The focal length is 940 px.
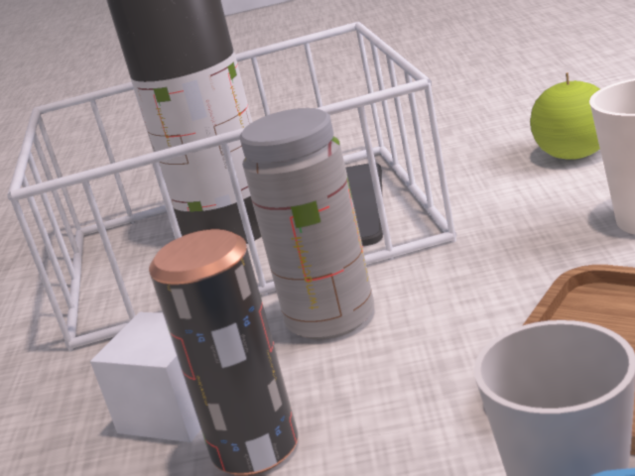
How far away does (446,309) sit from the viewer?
2.116 ft

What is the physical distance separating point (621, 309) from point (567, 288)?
40 millimetres

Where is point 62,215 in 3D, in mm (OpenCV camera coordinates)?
(-225, -20, 829)

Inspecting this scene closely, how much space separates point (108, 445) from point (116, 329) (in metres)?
0.134

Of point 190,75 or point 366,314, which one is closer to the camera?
point 366,314

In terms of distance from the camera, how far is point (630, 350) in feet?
1.364

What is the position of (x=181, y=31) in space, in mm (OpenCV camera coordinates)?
(-105, -159, 723)

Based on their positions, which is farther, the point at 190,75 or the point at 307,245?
the point at 190,75

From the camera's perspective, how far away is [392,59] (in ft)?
2.455

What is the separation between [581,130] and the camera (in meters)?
0.781

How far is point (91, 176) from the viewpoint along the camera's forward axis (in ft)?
2.140

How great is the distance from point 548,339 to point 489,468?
0.292ft

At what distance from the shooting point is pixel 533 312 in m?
0.596

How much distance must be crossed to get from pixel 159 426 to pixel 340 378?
117 millimetres

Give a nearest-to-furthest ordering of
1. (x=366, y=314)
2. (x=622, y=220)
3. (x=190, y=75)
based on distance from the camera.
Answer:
(x=366, y=314) → (x=622, y=220) → (x=190, y=75)

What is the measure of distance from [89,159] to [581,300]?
674 millimetres

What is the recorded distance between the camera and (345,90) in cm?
113.1

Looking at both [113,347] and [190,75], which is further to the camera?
[190,75]

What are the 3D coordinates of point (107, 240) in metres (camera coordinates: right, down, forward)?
(-0.151, 0.002, 0.675)

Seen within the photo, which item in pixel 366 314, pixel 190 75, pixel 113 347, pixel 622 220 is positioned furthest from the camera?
pixel 190 75

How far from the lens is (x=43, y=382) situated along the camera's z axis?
672mm

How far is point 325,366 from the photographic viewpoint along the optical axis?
615 mm

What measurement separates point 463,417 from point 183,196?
0.345m
